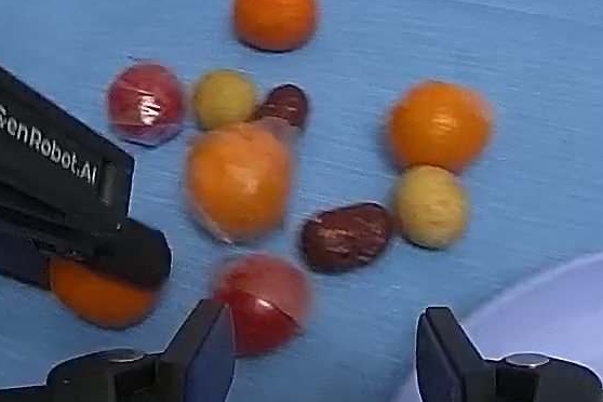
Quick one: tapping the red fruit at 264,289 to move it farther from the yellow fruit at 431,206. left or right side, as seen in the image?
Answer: right
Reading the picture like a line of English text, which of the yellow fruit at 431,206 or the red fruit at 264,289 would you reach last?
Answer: the yellow fruit
